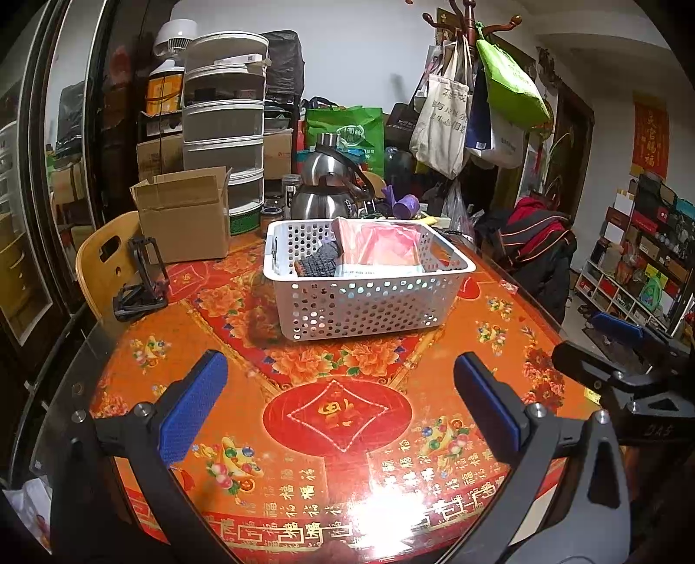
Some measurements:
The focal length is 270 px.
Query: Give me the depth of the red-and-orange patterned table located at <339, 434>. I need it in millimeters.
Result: Depth: 264 mm.
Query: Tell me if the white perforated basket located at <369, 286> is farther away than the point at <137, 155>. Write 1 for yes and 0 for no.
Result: 0
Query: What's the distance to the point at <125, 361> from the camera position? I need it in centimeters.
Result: The camera is 29.7 cm from the point at <125, 361>.
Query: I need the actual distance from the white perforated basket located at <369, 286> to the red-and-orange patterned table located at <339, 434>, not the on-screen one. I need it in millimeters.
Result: About 183 mm apart.
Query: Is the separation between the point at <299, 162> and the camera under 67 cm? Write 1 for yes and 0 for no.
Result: 0
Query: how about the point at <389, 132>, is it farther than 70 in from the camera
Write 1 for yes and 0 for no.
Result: 0
